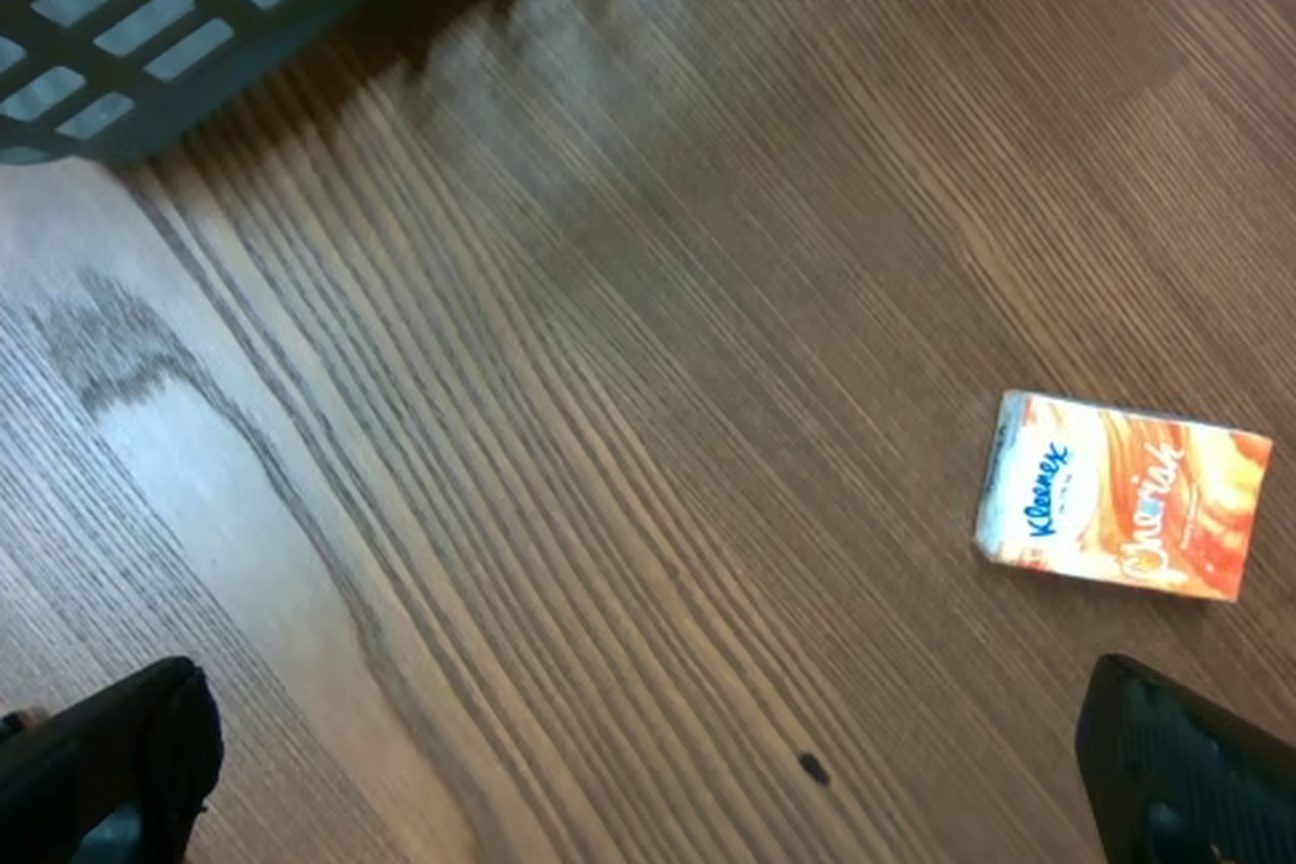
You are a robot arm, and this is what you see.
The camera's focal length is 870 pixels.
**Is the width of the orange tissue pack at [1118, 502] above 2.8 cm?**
Yes.

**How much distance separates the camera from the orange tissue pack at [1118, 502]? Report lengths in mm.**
Estimated at 253 mm.

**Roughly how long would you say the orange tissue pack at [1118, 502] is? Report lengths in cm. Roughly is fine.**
It's about 7 cm long.

